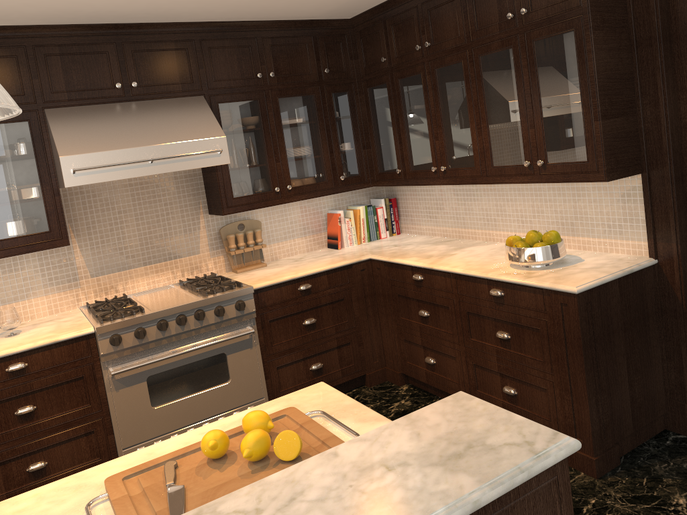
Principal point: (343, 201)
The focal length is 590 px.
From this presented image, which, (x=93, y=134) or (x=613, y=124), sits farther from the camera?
(x=93, y=134)

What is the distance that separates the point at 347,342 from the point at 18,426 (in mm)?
1972

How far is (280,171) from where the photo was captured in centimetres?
410

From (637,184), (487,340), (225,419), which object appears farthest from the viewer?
(487,340)

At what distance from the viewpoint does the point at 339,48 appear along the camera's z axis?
4337mm

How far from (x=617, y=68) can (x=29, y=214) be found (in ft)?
10.5

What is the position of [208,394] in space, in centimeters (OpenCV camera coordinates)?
(-80, 115, 352)

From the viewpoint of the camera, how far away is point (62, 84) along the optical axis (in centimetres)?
340

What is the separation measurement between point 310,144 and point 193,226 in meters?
1.00

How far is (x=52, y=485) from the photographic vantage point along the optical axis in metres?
1.57

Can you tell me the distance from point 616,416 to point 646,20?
1890 mm

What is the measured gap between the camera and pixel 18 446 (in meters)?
3.03

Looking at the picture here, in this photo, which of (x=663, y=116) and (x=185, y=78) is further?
(x=185, y=78)

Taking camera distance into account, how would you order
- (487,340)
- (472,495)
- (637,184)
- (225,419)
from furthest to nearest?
(487,340), (637,184), (225,419), (472,495)

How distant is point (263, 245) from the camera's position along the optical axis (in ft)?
13.8

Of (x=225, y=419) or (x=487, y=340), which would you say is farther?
(x=487, y=340)

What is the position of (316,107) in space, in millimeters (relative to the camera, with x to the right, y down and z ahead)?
(-190, -673, 4240)

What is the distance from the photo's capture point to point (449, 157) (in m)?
3.71

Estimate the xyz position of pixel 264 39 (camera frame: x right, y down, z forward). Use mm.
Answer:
(-536, -1104, 4028)

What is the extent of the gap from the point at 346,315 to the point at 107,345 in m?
1.54

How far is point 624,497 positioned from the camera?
2.58 meters

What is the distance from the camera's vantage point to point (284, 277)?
377 centimetres

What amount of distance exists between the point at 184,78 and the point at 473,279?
2.17 m
